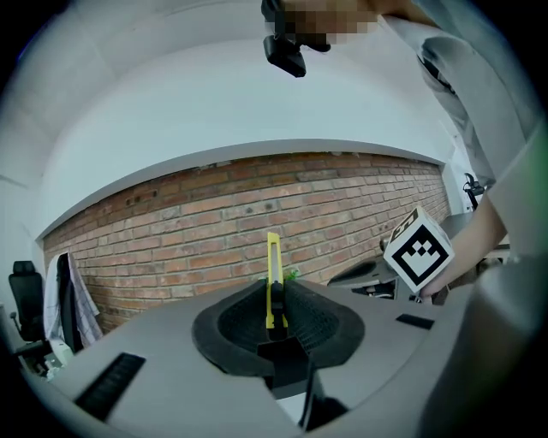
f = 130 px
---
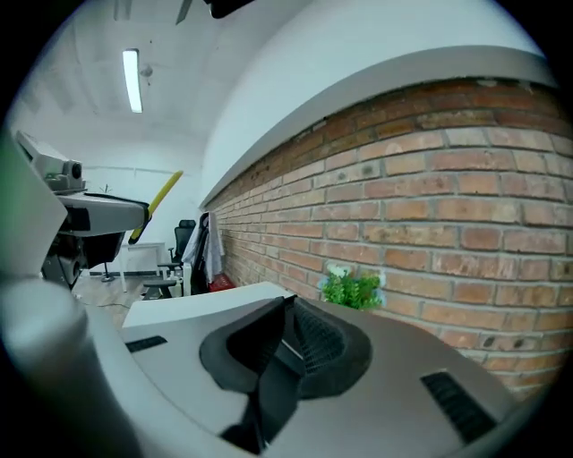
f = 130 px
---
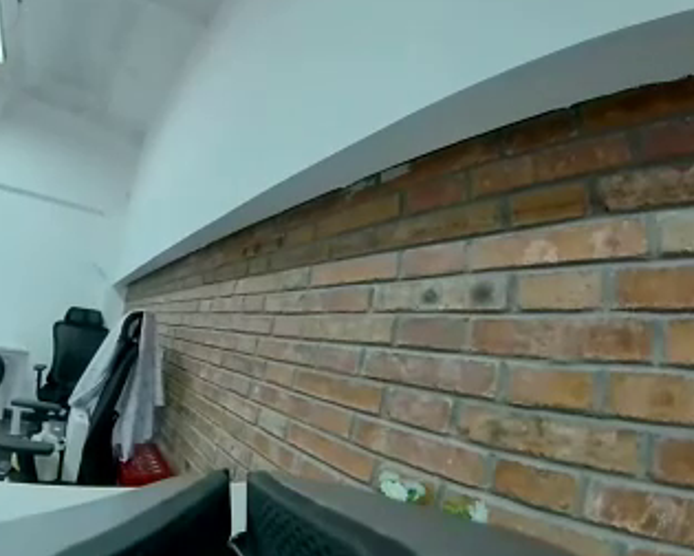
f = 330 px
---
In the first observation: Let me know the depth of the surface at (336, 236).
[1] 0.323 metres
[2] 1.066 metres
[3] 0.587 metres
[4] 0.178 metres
3
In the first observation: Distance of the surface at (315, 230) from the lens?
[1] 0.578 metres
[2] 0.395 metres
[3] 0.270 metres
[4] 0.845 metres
1
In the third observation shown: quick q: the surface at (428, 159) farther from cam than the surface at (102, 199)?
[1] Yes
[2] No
2
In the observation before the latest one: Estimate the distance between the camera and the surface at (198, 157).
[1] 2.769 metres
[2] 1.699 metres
1
